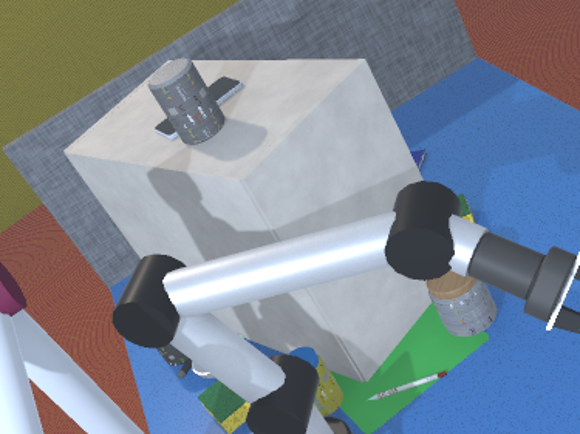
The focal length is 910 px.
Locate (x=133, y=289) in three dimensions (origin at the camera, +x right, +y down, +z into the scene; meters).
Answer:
(-0.197, 0.092, 1.146)

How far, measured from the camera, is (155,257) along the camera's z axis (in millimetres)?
1187

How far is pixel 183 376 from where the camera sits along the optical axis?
1.623 m

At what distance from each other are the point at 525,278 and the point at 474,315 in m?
0.317

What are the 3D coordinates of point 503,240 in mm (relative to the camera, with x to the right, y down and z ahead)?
(249, 27, 1074)

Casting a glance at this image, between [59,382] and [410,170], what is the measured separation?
2.083 ft

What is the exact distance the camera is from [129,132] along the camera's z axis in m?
1.520

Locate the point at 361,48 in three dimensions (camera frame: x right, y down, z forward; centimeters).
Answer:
(15.4, -36.6, 199.6)

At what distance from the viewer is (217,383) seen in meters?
1.514

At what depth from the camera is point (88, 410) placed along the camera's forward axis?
1.094 meters

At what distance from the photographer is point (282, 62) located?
4.753 ft

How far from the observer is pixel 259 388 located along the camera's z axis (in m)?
1.208

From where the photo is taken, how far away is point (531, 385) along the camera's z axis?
126.0 centimetres

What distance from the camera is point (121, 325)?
1.158 metres
